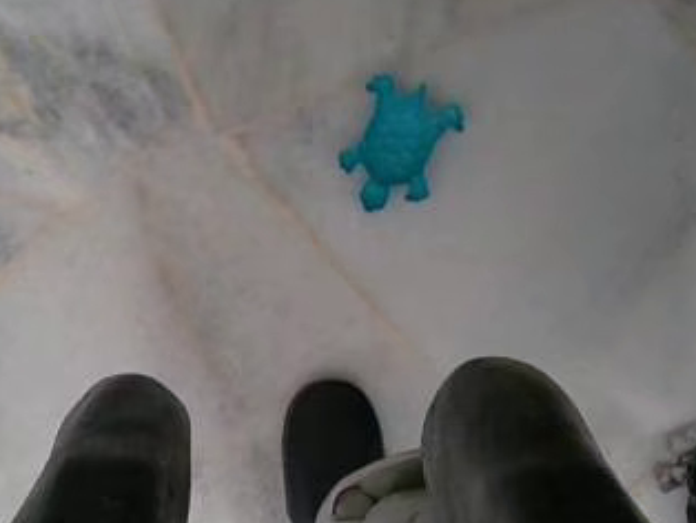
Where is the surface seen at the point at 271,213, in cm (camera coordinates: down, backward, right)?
(-3.2, -63.3, -5.4)

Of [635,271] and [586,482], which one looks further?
[635,271]

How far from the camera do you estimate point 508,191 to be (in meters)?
0.65

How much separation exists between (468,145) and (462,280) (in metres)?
0.09

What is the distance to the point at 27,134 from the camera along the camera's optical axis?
2.063ft

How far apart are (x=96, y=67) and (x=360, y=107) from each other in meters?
0.18

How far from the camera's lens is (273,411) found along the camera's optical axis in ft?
2.05

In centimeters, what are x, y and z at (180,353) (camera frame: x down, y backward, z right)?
(6.3, -62.3, -11.6)

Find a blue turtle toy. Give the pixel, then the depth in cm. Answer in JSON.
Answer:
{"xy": [395, 138], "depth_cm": 63.9}

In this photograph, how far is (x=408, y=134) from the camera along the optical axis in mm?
640

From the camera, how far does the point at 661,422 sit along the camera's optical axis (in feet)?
2.11

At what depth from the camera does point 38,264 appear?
0.62 m

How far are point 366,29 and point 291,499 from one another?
325 mm

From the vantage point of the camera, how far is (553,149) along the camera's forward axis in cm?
65.1

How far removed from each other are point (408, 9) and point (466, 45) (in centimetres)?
4.6

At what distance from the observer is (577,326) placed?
2.111 ft
